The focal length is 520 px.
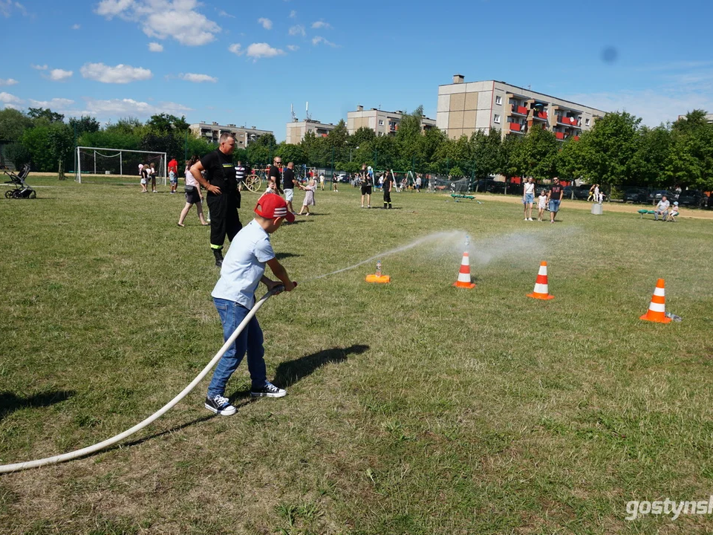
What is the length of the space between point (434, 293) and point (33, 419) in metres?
6.14

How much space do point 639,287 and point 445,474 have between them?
8454 mm

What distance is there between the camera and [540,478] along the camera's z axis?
3.68 meters

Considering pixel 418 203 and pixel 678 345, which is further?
pixel 418 203

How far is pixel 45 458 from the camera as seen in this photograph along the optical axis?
378cm

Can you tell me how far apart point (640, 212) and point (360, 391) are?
123ft

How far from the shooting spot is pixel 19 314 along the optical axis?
22.3 feet

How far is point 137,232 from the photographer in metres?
14.1

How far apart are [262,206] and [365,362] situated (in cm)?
218

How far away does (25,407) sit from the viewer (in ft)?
14.8

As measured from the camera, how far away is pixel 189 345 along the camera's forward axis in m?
6.06

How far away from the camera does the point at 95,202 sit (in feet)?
70.9

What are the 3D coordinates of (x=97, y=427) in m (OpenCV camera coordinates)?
(-2.07, 1.28, 4.25)

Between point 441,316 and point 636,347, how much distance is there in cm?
260

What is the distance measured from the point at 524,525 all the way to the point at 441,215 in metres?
22.4

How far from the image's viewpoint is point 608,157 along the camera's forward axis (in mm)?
58994

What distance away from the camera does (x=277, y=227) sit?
4.78 metres

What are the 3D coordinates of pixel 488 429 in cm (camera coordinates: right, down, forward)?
(111, 136, 435)

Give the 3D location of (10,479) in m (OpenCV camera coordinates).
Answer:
(-2.30, 1.41, 3.55)

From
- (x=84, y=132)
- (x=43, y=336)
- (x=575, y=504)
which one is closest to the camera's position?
(x=575, y=504)

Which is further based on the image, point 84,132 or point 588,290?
point 84,132

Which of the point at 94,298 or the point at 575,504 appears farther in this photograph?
the point at 94,298

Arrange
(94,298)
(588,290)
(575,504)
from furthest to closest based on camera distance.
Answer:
(588,290)
(94,298)
(575,504)
